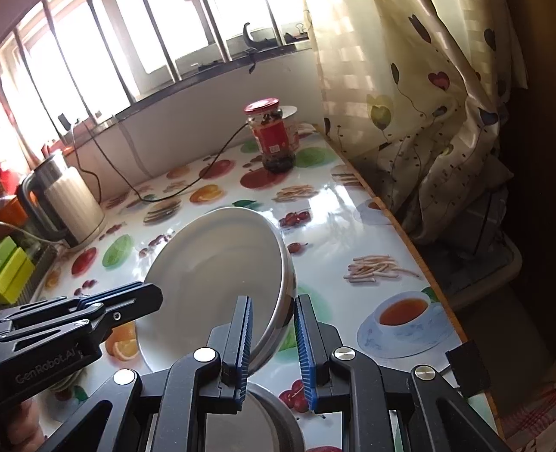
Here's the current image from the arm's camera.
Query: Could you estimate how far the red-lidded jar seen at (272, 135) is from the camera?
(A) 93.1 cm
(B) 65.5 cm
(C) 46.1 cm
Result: (C)
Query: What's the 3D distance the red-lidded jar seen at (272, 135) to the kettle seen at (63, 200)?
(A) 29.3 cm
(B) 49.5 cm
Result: (B)
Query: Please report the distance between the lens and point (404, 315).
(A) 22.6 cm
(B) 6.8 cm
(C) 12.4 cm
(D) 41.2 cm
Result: (A)
